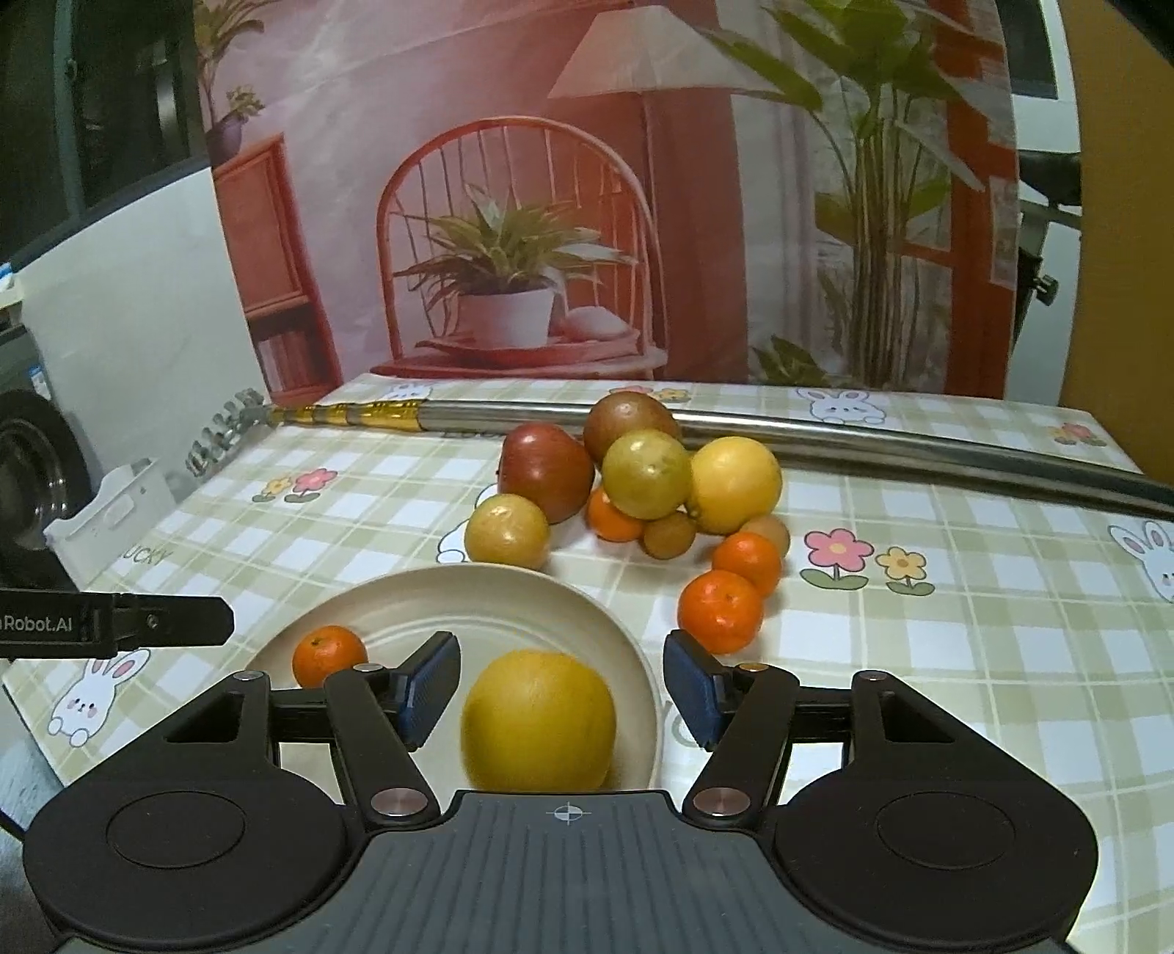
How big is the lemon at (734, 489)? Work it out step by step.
Actual span ≈ 4.8 cm
Opposite edges: (709, 443), (750, 519)
Apparent span = √((750 - 709)² + (519 - 443)²) = 86 px
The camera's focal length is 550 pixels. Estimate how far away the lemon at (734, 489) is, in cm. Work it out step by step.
Depth = focal length × actual span / apparent span = 550 × 4.8 / 86 = 30.7 cm
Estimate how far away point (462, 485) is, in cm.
40.3
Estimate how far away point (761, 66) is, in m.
0.45
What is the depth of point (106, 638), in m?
0.12
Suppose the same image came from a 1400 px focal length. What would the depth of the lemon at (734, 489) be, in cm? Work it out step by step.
Depth = focal length × actual span / apparent span = 1400 × 4.8 / 86 = 78.1 cm
